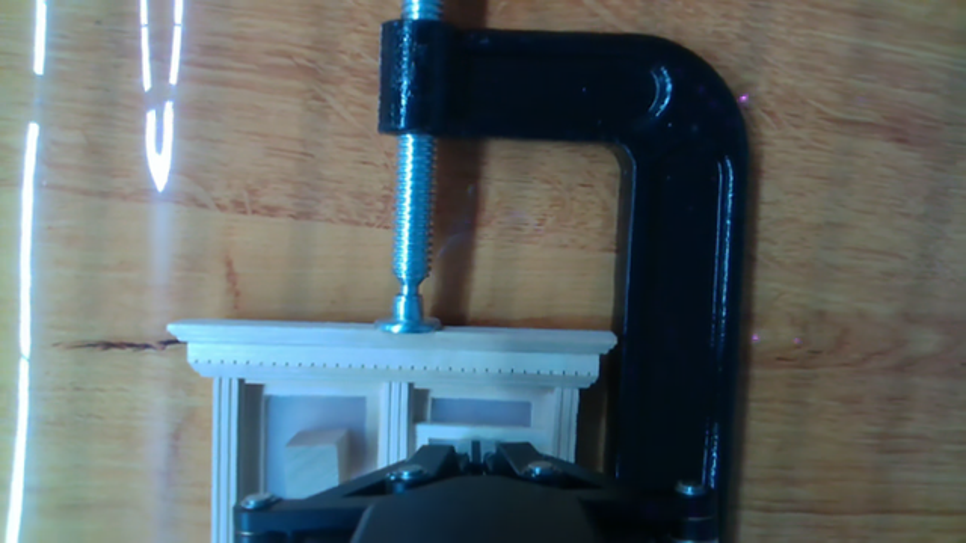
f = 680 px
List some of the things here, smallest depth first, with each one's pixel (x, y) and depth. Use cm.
black C-clamp: [676, 131], 24.6 cm
small wooden block: [314, 460], 25.2 cm
white miniature cabinet: [299, 409], 26.7 cm

